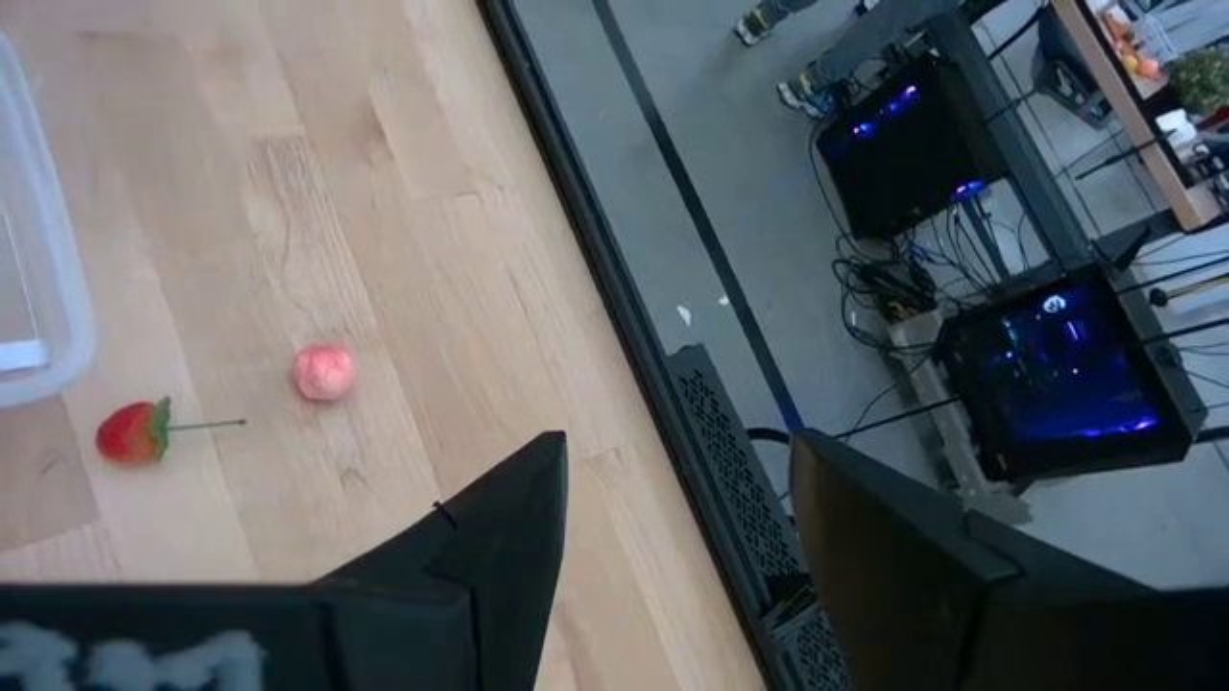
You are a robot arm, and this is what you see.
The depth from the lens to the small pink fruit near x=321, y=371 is 31.0 cm.
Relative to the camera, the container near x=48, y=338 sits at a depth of 23.6 cm.
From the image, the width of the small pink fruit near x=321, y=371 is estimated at 3.0 cm.
